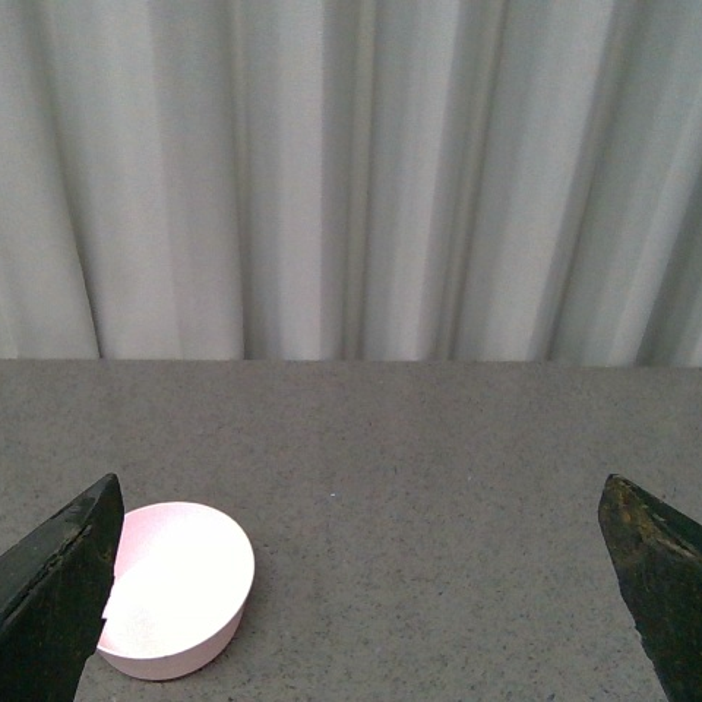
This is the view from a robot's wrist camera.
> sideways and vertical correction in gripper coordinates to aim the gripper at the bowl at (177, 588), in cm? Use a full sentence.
The alignment correction needed for the bowl at (177, 588) in the gripper's own frame is 10.0cm to the left and 29.2cm down.
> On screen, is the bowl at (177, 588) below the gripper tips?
Yes.
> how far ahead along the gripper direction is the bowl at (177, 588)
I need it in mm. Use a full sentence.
The forward distance from the fingertips along the tool axis to the bowl at (177, 588) is 209mm.
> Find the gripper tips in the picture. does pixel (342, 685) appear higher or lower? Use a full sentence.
Pixel (342, 685) is lower in the picture.
